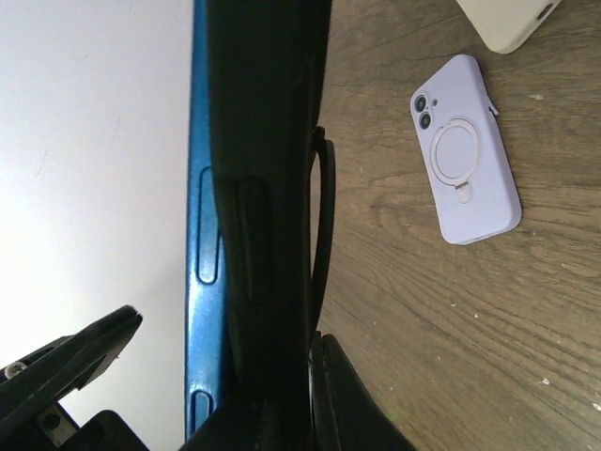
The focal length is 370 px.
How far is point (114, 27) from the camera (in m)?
0.539
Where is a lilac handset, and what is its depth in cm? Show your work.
Pixel: (465, 151)
Opposite edges: (443, 67), (486, 237)
Span in the image = √((486 - 443)² + (237 - 67)²) = 175 px
Real span ≈ 15.1 cm
Depth = focal length · real span / span in the image = 370 · 15.1 / 175 = 31.9 cm
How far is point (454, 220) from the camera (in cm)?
31.8
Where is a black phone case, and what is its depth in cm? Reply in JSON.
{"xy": [268, 188], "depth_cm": 4.6}
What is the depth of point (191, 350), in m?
0.063
